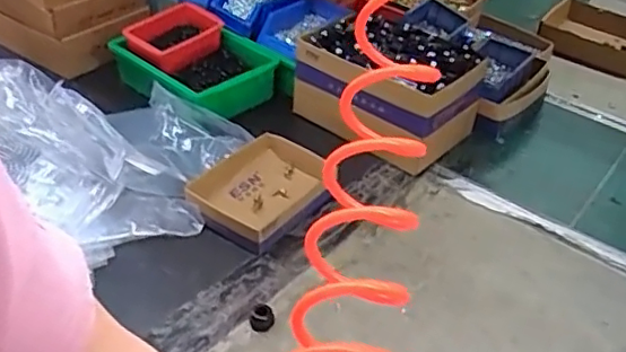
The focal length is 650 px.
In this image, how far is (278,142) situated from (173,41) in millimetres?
300

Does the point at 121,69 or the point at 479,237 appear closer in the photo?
the point at 479,237

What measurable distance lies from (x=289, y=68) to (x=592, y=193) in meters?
0.516

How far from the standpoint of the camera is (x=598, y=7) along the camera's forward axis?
4.549 feet

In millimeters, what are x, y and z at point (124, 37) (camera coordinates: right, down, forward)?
(-304, -227, 1077)

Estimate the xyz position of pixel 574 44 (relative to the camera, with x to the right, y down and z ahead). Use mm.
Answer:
(520, -261, 1238)

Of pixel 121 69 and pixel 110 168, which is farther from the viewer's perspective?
pixel 121 69

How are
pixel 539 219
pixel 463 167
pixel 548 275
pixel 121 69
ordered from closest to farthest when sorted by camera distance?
1. pixel 548 275
2. pixel 539 219
3. pixel 463 167
4. pixel 121 69

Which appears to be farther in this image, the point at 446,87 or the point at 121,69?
the point at 121,69

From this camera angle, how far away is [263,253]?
823 millimetres

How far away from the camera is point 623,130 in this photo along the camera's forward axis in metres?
1.078

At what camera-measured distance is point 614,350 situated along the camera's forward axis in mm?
717

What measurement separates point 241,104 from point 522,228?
0.491 m

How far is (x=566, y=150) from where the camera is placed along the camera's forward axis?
1014mm

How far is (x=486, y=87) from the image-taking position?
39.69 inches

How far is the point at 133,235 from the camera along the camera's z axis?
2.758ft

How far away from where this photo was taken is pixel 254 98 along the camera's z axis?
42.79 inches

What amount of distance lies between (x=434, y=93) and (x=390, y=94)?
0.209 feet

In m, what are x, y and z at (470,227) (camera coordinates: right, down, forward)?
(0.219, 0.071, 0.885)

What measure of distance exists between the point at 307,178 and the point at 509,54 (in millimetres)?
429

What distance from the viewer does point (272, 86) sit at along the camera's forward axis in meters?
1.090

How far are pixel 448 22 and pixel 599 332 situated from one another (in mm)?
618

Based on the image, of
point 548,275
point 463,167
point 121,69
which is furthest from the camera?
point 121,69
